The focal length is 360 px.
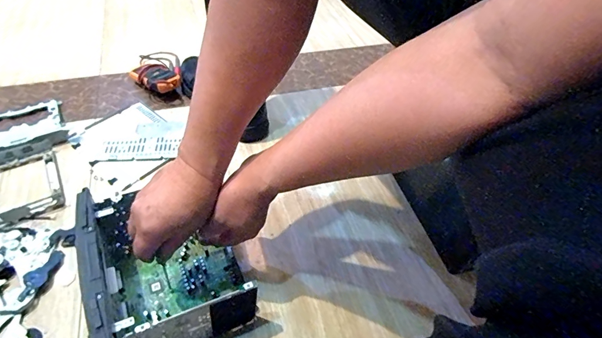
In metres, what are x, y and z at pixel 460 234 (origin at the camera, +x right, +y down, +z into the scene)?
(0.245, 0.101, 0.571)

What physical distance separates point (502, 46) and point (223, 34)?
0.221 meters

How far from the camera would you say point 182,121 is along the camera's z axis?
0.704 metres

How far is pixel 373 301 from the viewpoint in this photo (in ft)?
1.695

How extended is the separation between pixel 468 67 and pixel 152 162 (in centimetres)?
56.2

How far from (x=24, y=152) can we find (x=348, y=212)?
0.575 m

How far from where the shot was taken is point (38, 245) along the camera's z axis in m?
0.513

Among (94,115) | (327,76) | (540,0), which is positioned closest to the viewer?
(540,0)

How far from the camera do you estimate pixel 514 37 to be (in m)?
0.189

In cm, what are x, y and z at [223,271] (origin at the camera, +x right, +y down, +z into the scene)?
(-11.0, 14.4, 50.7)

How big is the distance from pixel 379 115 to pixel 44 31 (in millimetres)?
1166

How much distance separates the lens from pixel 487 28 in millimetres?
208

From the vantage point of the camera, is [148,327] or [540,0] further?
[148,327]

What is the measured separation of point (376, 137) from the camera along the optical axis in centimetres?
26.3

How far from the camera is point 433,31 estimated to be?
248mm

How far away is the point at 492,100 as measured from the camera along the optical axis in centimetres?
20.8

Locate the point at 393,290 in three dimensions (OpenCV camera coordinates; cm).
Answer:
(13.2, 17.4, 53.0)

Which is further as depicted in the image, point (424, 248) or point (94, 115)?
point (94, 115)

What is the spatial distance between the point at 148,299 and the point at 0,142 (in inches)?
16.88

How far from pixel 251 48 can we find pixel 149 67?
0.547m

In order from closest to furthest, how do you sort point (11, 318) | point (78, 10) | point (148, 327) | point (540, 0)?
point (540, 0) < point (148, 327) < point (11, 318) < point (78, 10)

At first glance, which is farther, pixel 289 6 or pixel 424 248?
pixel 424 248

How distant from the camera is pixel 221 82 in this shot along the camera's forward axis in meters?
0.333
